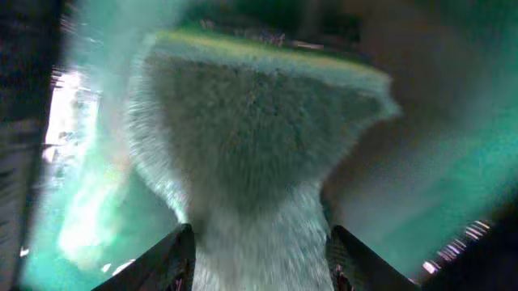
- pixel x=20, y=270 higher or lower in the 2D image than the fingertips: lower
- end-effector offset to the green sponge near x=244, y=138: left by 1 cm, up by 3 cm, forward by 1 cm
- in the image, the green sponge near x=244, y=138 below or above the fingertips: above
